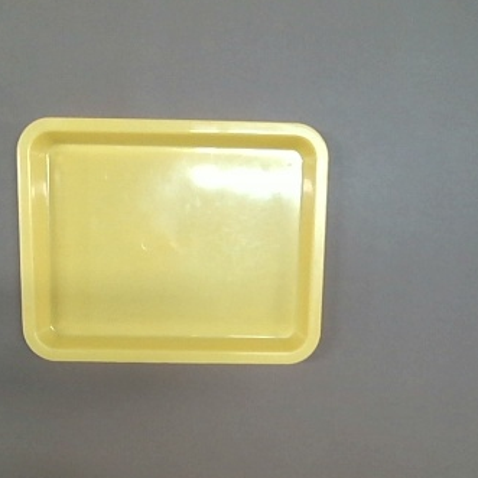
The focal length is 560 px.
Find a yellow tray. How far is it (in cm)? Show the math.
Pixel: (172, 234)
Edges: (20, 238), (322, 243)
Size in pixels = √((322 − 20)² + (243 − 238)²) = 302 px
True size ≈ 32.9 cm
Depth = focal length × true size / size in pixels = 560 × 32.9 / 302 = 61.0 cm
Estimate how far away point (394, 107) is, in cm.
61.9
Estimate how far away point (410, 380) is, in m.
0.666
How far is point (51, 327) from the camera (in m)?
0.645
